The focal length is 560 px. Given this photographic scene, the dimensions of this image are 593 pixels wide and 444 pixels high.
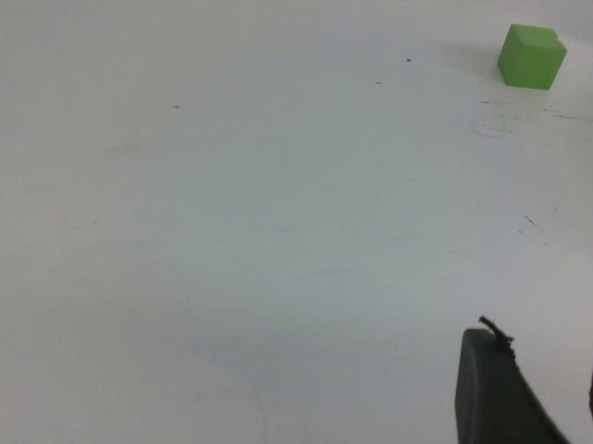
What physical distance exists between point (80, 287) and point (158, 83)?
0.180 metres

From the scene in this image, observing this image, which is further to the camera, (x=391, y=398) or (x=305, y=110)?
(x=305, y=110)

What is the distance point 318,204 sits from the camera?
0.319 metres

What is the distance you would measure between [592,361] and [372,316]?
0.345 ft

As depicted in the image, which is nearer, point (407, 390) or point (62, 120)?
point (407, 390)

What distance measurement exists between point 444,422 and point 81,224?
200 millimetres

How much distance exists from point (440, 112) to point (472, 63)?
0.091 meters

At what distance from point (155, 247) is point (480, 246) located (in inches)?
6.87

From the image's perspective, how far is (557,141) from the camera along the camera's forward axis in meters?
0.388

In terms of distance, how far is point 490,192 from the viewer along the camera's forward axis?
0.340 m

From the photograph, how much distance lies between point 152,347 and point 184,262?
50mm

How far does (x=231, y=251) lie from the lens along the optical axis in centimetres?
28.8

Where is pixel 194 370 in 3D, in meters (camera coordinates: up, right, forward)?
(-0.063, -0.043, 0.238)

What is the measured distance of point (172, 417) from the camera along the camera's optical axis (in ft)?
0.730

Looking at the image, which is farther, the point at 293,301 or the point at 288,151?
the point at 288,151

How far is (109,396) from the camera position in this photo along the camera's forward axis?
0.745ft

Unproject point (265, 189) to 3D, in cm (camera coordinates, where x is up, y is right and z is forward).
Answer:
(1.9, -1.8, 32.3)

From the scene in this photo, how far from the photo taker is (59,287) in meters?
0.263

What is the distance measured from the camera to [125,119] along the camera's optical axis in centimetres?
35.9

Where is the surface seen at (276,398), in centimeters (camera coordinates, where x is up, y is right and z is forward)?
(-7.3, -0.8, 23.2)

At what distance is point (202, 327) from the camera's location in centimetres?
25.3
